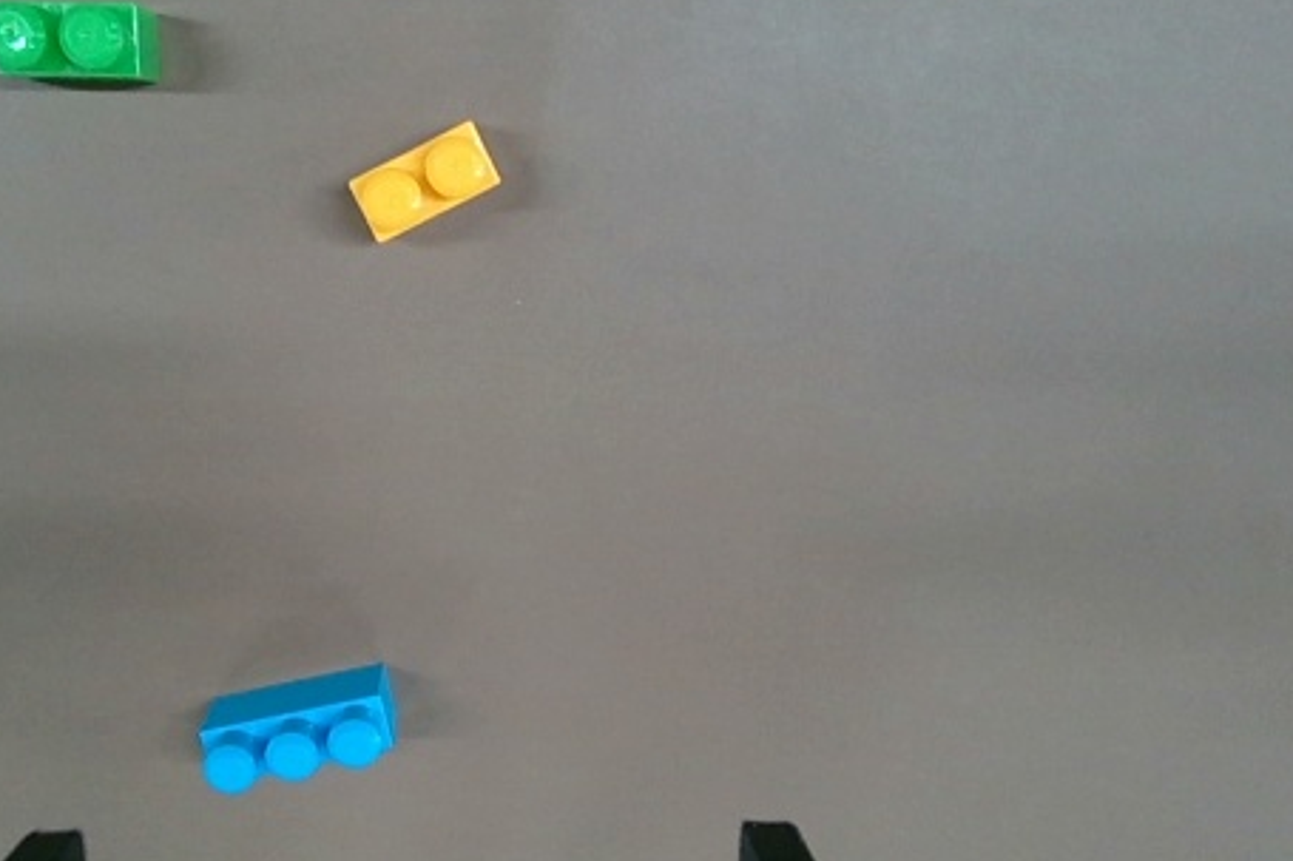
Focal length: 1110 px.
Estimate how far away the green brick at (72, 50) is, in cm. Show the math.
Physical span ≈ 3.1 cm
Endpoints: (71, 77), (74, 1)
Apparent span = sqrt((74 - 71)^2 + (77 - 1)^2) = 76 px
Distance = focal length * physical span / apparent span = 1110 * 3.1 / 76 = 45.3 cm
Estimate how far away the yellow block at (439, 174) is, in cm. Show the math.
Physical span ≈ 6.1 cm
Endpoints: (362, 212), (487, 151)
Apparent span = sqrt((487 - 362)^2 + (212 - 151)^2) = 139 px
Distance = focal length * physical span / apparent span = 1110 * 6.1 / 139 = 48.7 cm
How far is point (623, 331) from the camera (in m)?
0.55
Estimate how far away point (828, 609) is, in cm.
59.7
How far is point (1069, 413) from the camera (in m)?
0.58
